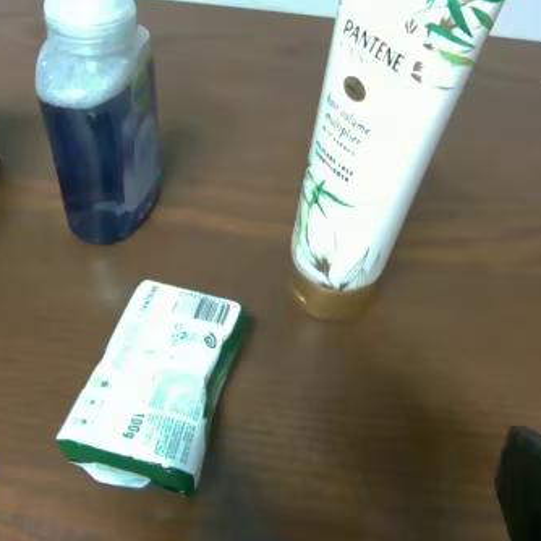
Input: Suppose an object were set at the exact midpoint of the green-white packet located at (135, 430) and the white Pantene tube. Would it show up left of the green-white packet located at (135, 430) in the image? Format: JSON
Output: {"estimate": "no"}
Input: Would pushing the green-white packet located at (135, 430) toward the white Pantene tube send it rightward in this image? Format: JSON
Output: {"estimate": "yes"}
